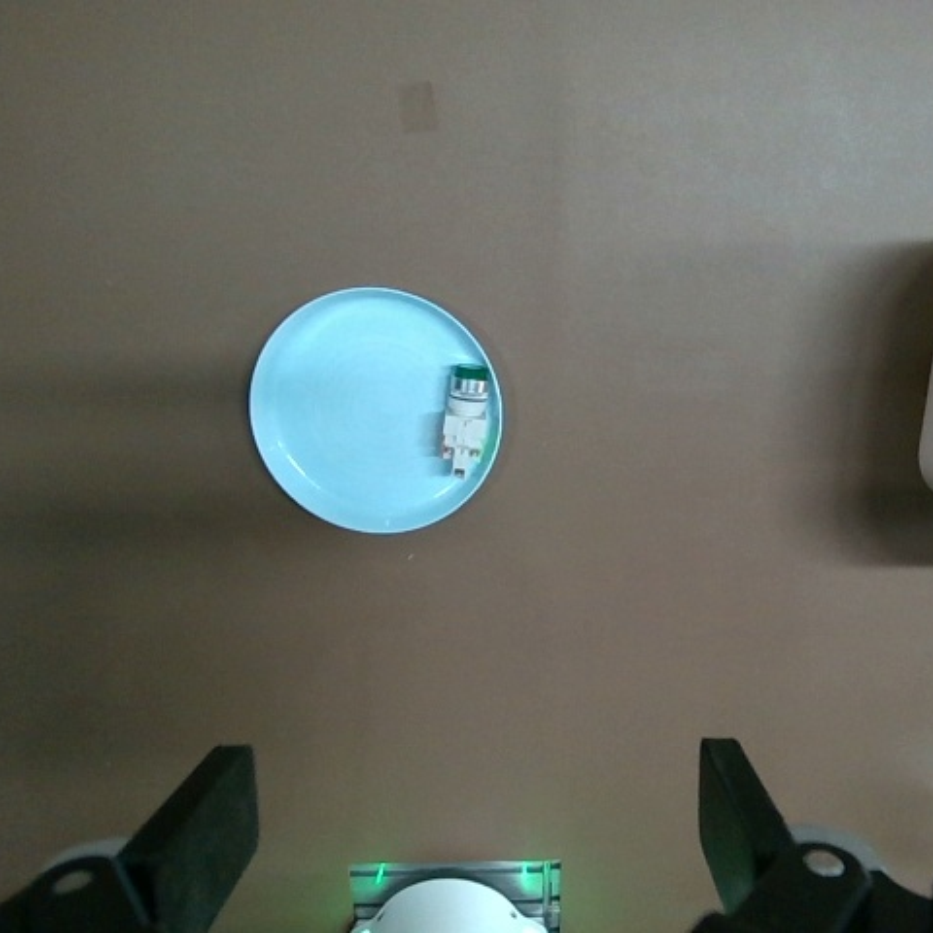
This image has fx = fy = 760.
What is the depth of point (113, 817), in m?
0.68
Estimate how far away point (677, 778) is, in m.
0.68
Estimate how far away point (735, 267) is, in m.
0.55
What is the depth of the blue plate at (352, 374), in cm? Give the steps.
Real span ≈ 18.7 cm
Edge pixels: (249, 410), (502, 410)
Span in pixels = 502 - 249 = 253 px
Depth = focal length × real span / span in pixels = 760 × 18.7 / 253 = 56.2 cm
